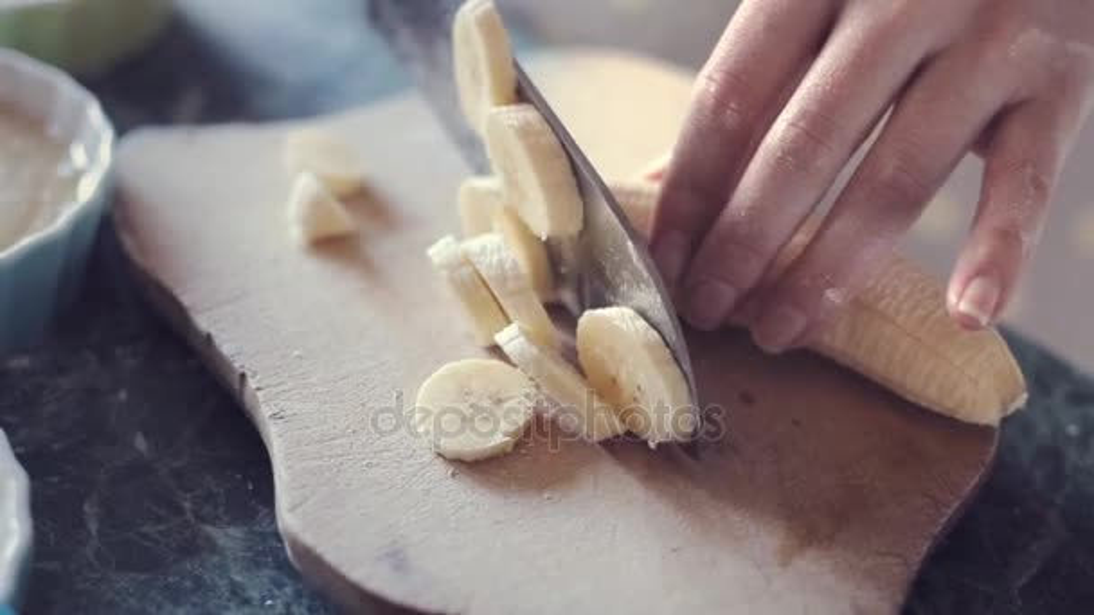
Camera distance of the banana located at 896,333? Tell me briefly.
Seen from the camera, the banana located at 896,333 lies at a depth of 0.450 m.

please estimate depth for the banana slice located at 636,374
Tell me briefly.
The range from the camera to the banana slice located at 636,374 is 0.428 m.

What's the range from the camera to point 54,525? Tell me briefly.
Relative to the camera, point 54,525 sits at a depth of 0.429 m.

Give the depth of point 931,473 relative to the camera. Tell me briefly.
From the viewpoint of this photo, point 931,473 is 0.442 m away.

